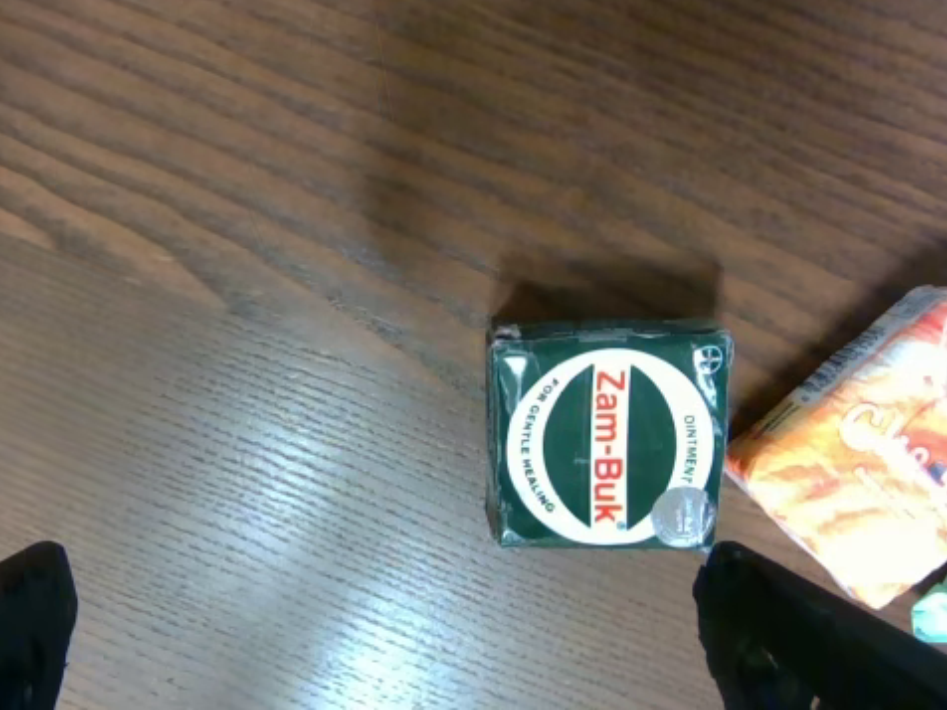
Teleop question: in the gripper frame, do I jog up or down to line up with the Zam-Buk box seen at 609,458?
Down.
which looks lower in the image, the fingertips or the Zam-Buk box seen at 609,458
The fingertips.
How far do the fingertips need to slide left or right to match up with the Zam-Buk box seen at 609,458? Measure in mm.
Right 63 millimeters.
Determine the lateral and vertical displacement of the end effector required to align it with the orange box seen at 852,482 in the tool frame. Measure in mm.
Right 125 millimeters, then down 32 millimeters.
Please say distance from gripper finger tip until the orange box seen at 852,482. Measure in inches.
~6 inches.
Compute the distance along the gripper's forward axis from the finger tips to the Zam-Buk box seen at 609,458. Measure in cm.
~7 centimeters.
